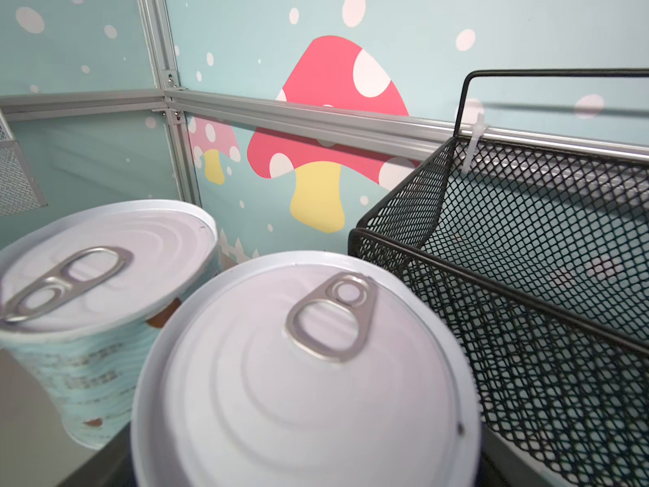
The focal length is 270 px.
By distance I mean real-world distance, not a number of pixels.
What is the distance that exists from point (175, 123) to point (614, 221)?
634 millimetres

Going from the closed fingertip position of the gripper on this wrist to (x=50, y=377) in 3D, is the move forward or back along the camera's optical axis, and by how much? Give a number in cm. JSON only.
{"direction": "back", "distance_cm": 2.2}

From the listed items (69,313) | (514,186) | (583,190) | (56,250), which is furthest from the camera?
(514,186)

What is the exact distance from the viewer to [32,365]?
7.2 centimetres

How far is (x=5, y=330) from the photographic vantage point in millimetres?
67

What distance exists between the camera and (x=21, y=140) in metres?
0.38

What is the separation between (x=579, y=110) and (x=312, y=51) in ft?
0.85

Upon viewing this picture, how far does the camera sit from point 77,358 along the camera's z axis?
7.1 centimetres

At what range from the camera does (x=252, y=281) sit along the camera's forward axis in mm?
85

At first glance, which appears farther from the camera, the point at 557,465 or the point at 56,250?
the point at 557,465

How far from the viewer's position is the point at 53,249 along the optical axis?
9.5 cm

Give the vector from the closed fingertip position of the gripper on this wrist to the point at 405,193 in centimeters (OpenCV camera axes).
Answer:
(5.7, -7.6, 7.5)

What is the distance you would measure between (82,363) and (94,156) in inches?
21.59

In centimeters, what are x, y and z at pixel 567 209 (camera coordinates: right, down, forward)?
(18.4, -2.5, 22.1)

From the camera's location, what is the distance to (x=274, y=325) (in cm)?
7.2

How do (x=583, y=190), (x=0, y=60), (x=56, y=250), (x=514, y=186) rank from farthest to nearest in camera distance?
(x=0, y=60)
(x=514, y=186)
(x=583, y=190)
(x=56, y=250)

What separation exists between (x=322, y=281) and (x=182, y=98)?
0.53 metres

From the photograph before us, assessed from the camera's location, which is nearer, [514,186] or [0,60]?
[514,186]

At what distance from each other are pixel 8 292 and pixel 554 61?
329mm

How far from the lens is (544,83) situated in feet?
0.71

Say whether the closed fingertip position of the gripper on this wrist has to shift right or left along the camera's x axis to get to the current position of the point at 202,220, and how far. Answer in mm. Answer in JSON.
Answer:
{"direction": "left", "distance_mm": 46}

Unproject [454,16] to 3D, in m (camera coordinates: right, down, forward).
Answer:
(0.109, -0.180, 0.232)

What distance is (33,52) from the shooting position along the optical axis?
0.36 metres

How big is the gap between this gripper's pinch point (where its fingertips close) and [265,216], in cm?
42.2

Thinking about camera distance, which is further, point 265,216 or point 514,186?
point 265,216

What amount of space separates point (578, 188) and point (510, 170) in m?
0.04

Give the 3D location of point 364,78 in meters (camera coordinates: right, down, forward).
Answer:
(0.042, -0.169, 0.295)
